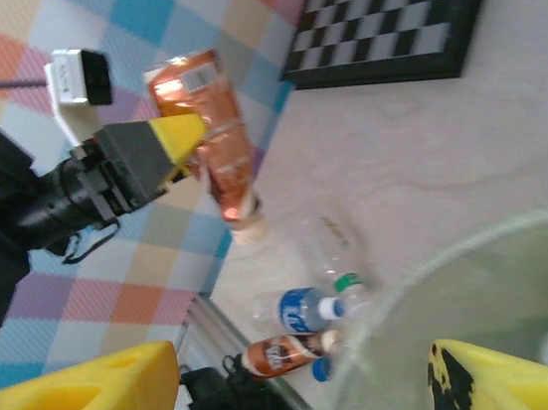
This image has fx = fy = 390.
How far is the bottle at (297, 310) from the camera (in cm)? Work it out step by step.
Real span: about 6.2 cm
Opposite edges: (297, 289), (297, 333)
Apparent span = 333 - 289 = 44 px
Distance = focal length * real span / apparent span = 390 * 6.2 / 44 = 55.0 cm
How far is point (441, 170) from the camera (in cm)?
50.8
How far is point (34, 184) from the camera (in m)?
0.312
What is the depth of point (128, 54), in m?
0.650
